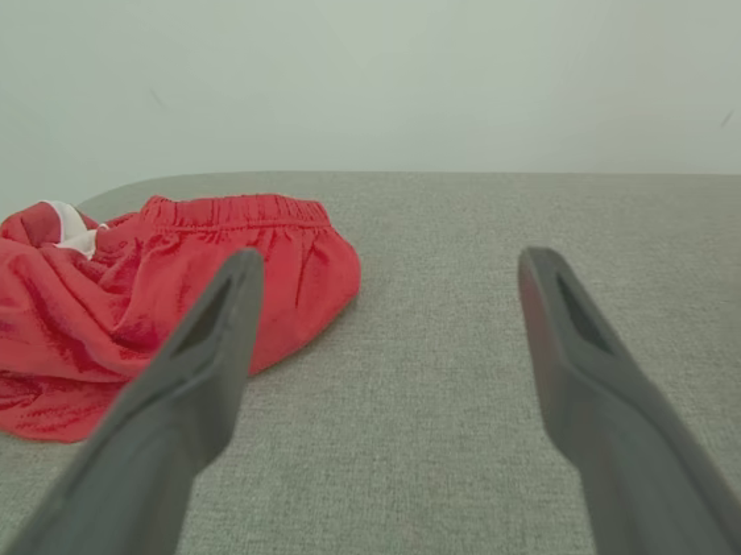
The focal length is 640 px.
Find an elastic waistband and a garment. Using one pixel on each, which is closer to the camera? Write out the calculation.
Elastic waistband: pixel (251, 208), depth ≈ 30.9 cm
Garment: pixel (50, 311), depth ≈ 28.0 cm
Compare the depths: 28.0 < 30.9
Closer to the camera: garment
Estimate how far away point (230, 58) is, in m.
0.64
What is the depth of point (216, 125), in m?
0.67
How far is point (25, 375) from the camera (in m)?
0.28
